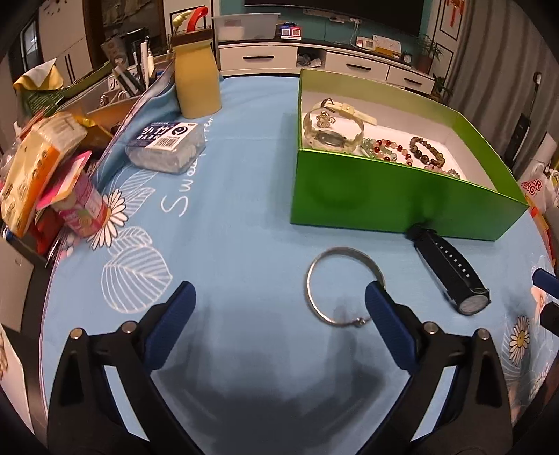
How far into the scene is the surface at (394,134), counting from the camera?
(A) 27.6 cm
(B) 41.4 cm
(A)
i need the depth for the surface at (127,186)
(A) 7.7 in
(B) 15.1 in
(A)
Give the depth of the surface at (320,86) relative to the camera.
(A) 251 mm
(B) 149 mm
(A)
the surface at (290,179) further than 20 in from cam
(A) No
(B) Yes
(A)
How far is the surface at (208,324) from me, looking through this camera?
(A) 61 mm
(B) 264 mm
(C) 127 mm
(C)
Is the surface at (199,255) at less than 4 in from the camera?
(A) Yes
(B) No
(B)
